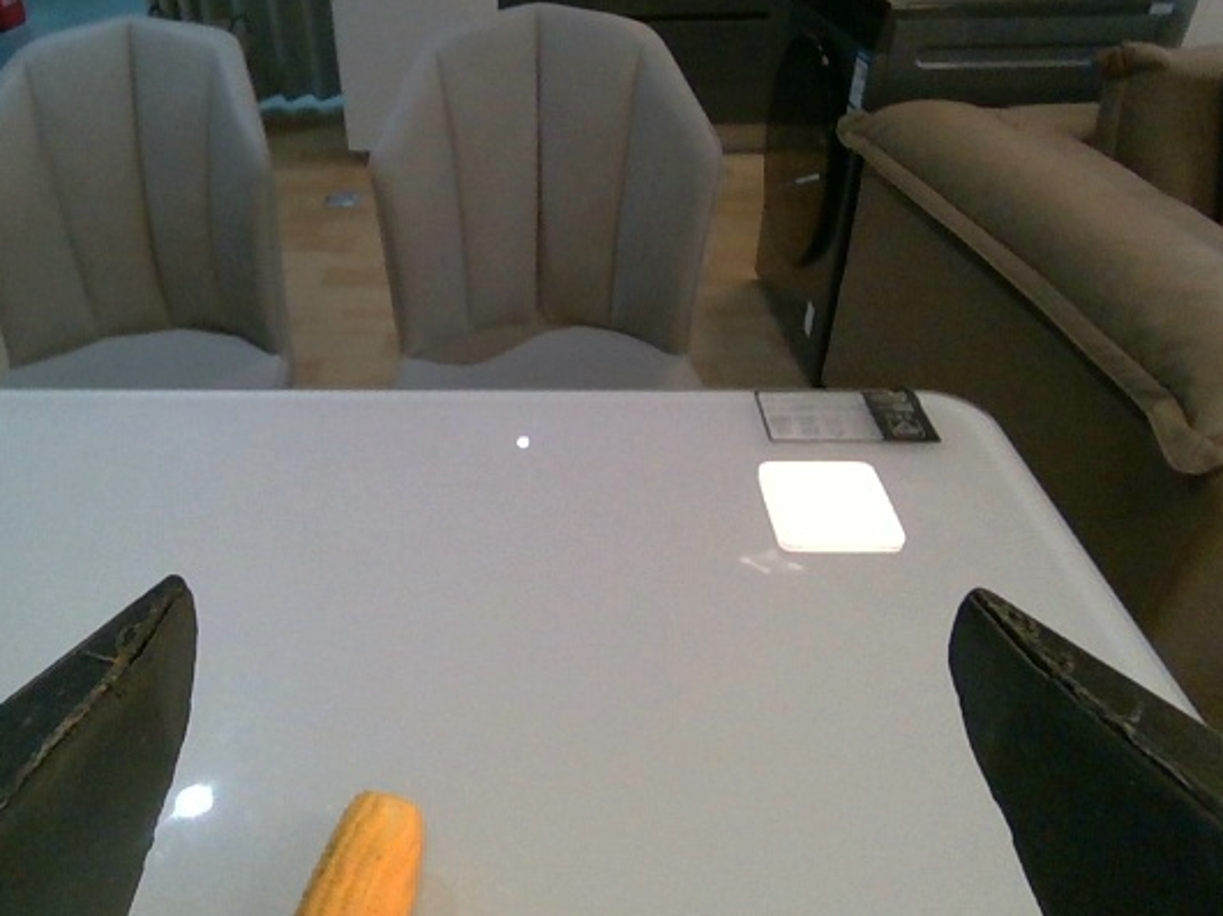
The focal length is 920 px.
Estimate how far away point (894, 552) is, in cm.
64.1
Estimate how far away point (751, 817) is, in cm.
46.8
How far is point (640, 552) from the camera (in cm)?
64.2
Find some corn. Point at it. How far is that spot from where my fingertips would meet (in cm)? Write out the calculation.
Where the fingertips would meet: pixel (568, 616), depth ≈ 10.0 cm
Corn: pixel (358, 877), depth ≈ 37.9 cm
Ahead = object depth - fingertip depth = 37.9 - 10.0 = 27.9 cm
Right of the fingertips ≈ -6.5 cm
Down from the fingertips ≈ 17.2 cm
Straight-line distance = √(ahead² + right² + down²) = √(27.9² + (-6.5)² + 17.2²) = 33.4 cm
